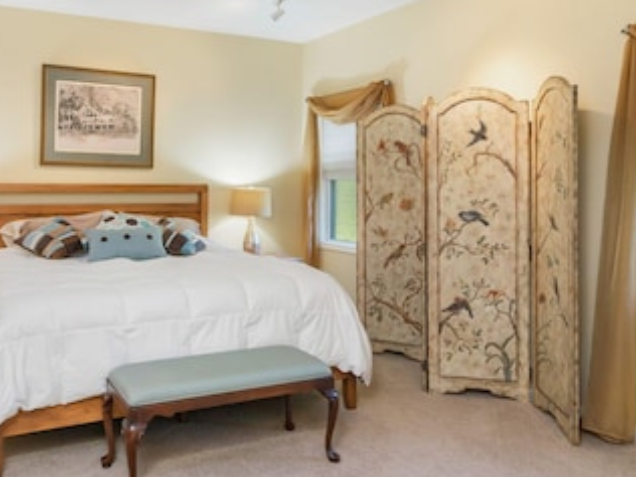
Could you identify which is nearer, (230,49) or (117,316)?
(117,316)

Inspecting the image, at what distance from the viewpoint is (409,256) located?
4704 mm

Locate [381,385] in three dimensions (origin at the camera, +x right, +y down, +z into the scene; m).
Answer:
(0.38, 0.97, 4.09)

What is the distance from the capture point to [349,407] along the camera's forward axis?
3.58m

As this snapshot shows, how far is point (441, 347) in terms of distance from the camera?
4047 mm

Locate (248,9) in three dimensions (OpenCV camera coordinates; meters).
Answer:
(-0.59, -1.93, 4.63)

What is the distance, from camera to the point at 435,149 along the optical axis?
4.04 metres

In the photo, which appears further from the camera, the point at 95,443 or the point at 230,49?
the point at 230,49

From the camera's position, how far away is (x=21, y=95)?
14.2 ft

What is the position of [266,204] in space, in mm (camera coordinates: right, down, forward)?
(-505, -330, 5329)

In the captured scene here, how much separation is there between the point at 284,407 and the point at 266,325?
24.9 inches

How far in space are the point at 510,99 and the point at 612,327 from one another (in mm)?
1429

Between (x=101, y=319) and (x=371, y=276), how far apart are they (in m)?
2.60

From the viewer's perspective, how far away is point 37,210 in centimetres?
448

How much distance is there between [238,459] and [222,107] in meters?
3.52

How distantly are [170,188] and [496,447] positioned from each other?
3.31 m

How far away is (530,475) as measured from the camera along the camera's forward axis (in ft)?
9.88

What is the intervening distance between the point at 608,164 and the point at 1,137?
4.27m

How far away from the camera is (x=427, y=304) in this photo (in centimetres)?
405

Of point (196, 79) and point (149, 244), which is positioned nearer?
point (149, 244)

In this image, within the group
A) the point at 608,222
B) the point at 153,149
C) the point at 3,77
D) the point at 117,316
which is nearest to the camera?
the point at 117,316

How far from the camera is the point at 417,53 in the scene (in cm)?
469

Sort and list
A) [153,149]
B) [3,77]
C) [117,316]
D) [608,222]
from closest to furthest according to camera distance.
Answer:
[117,316] → [608,222] → [3,77] → [153,149]
